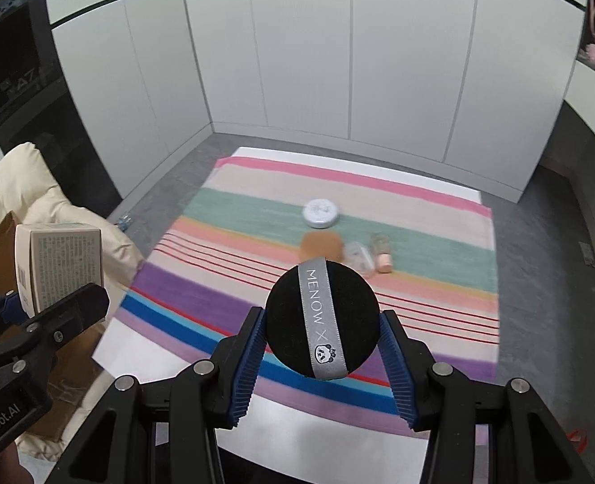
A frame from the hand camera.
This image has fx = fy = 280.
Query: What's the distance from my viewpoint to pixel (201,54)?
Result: 122.7 centimetres
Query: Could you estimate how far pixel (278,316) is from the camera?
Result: 11.8 centimetres
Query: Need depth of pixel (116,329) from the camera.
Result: 35.6 centimetres
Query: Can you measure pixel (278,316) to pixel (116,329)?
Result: 38.5 centimetres
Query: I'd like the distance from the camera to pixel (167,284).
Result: 40.1 centimetres
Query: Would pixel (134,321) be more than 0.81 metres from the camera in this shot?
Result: No
